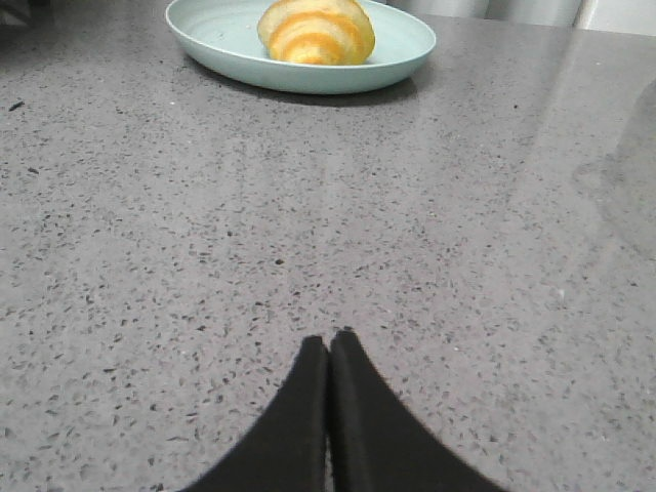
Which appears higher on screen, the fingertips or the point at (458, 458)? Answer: the fingertips
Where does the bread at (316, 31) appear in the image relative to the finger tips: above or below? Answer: above
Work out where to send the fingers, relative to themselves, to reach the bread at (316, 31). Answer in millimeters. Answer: 7 left / 80 up / 261 forward
